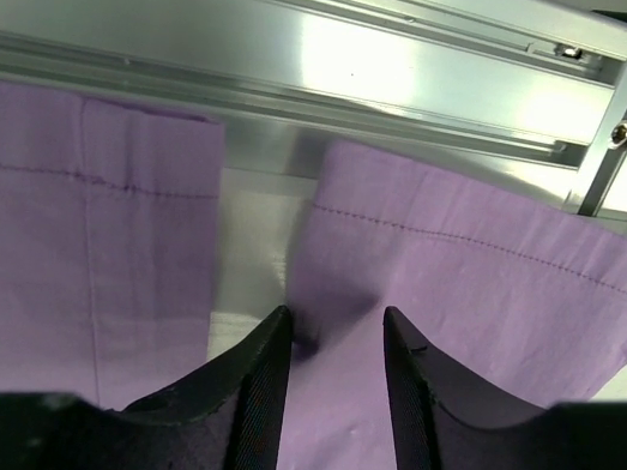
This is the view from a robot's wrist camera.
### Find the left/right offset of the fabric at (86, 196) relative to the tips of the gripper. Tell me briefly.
About 6.3 centimeters to the left.

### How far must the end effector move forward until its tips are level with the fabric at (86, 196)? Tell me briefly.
Estimated 0.7 centimeters.

